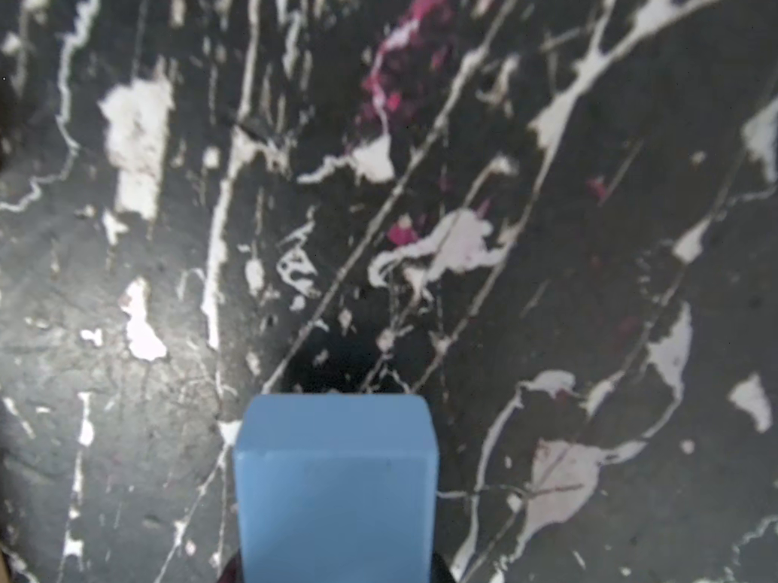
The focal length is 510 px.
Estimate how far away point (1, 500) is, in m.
0.102
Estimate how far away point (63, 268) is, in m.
0.085
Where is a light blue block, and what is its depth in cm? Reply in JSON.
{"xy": [335, 456], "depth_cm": 7.0}
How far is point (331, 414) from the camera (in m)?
0.076
